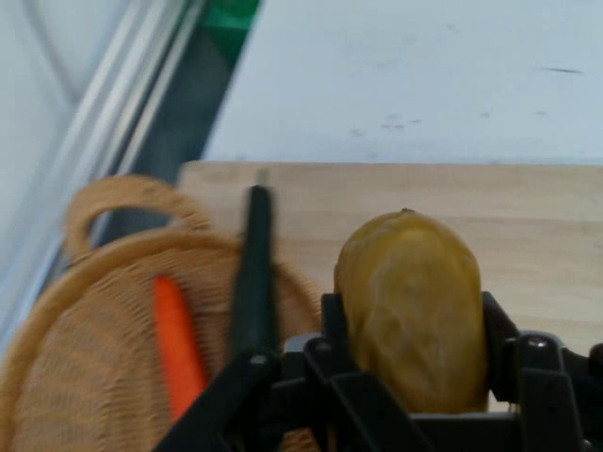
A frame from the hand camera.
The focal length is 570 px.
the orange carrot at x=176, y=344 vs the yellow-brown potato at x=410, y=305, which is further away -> the orange carrot
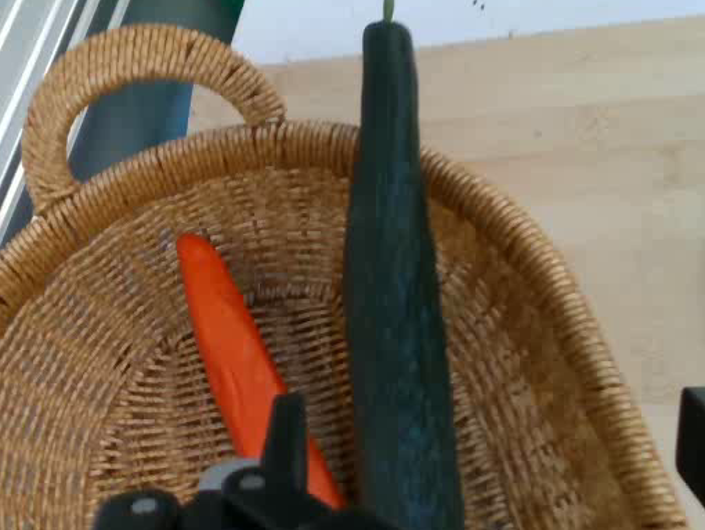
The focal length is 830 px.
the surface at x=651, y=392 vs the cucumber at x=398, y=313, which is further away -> the surface at x=651, y=392
